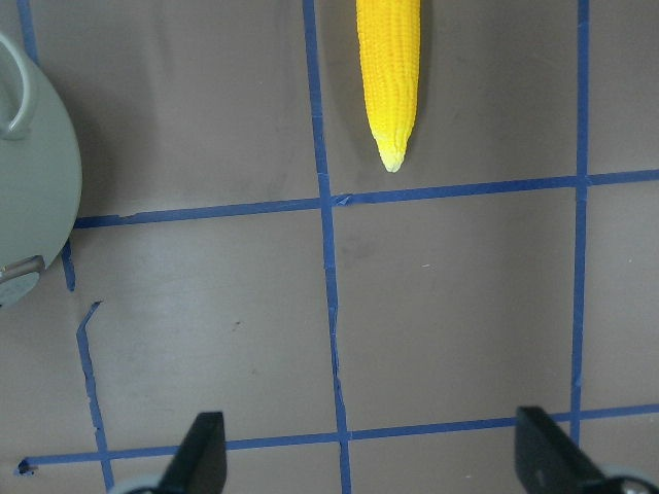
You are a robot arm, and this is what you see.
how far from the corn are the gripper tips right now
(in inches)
about 11.5 in

